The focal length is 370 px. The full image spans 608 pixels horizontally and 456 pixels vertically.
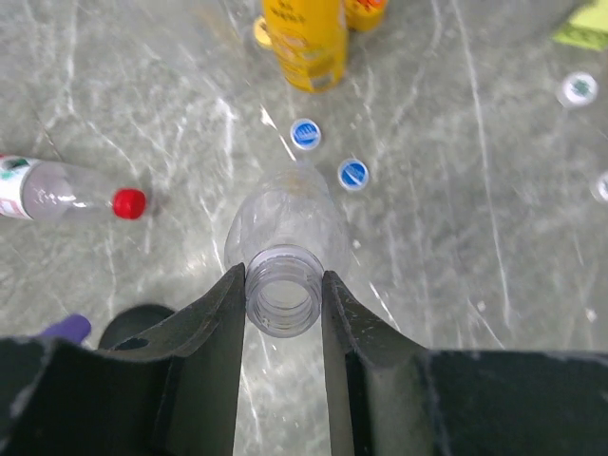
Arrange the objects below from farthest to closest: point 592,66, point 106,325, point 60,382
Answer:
point 106,325 → point 592,66 → point 60,382

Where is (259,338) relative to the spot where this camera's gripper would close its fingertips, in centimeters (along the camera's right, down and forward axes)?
(-0.3, 0.5, -7.1)

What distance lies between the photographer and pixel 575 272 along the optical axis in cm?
36.7

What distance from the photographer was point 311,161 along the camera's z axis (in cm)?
38.8

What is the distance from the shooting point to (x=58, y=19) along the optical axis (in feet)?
1.333

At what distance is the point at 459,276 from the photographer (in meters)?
0.379

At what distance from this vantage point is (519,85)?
1.190 feet

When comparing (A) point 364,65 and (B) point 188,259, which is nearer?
(A) point 364,65

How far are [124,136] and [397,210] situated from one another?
305 mm

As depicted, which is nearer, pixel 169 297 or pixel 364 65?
pixel 364 65

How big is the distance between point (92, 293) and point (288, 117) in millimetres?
295

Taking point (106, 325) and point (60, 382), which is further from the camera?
point (106, 325)

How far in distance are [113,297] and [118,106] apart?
21.2 centimetres

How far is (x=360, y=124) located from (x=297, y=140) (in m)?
0.067

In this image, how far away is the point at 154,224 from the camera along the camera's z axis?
16.06 inches

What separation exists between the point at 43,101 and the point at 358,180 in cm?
36.3

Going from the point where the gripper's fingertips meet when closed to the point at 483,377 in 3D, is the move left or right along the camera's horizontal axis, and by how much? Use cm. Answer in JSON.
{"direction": "right", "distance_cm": 2.2}

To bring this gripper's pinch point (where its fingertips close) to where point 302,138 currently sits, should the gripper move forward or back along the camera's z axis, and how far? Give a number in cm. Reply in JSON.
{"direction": "forward", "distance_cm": 22.4}

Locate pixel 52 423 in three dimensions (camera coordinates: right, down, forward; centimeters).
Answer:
(-2.0, 1.5, 3.0)

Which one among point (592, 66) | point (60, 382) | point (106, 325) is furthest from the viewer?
point (106, 325)

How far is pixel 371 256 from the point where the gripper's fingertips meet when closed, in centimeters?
25.0

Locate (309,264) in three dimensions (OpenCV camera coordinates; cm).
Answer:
(0.3, 1.3, 14.7)

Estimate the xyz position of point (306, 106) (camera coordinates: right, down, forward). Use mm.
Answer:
(4, -128, 385)

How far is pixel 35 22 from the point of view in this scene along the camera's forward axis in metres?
0.409

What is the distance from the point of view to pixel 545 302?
14.64 inches

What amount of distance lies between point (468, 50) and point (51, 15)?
0.448 metres

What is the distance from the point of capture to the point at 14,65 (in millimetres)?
414
